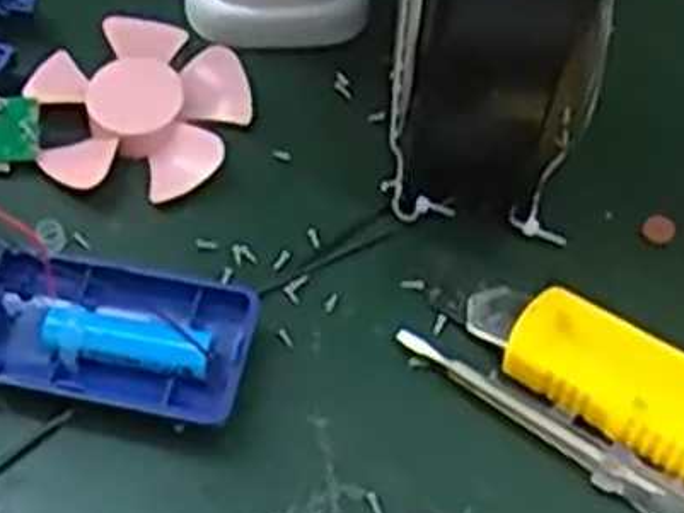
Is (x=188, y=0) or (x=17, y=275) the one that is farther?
(x=188, y=0)

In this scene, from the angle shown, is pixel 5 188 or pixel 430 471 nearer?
pixel 430 471

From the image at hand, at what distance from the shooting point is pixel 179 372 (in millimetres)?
353

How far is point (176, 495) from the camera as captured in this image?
34.5 cm

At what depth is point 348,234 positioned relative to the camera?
39.5 cm

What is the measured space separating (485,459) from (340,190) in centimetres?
9.9

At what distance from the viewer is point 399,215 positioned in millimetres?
396

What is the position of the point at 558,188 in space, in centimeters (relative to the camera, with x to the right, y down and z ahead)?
(6.7, -2.1, 40.4)

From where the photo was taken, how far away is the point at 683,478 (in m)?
0.343

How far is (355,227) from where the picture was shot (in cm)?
39.6

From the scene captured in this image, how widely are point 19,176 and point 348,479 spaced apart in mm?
146

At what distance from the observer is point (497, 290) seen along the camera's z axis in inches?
15.09

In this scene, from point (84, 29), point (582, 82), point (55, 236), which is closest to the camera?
point (582, 82)

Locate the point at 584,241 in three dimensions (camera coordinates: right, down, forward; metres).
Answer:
(0.074, -0.004, 0.396)

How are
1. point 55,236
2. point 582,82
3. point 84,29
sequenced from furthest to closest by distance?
point 84,29 → point 55,236 → point 582,82

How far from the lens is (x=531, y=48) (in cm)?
34.5

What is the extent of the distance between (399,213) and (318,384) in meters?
0.062

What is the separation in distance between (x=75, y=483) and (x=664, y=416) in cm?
16.2

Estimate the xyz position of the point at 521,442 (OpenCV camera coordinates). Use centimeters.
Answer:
(5.0, 5.2, 35.7)

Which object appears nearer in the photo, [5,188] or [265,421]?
[265,421]

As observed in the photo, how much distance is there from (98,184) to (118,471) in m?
0.096

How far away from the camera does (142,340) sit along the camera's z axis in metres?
0.358

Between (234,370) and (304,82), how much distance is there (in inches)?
4.59
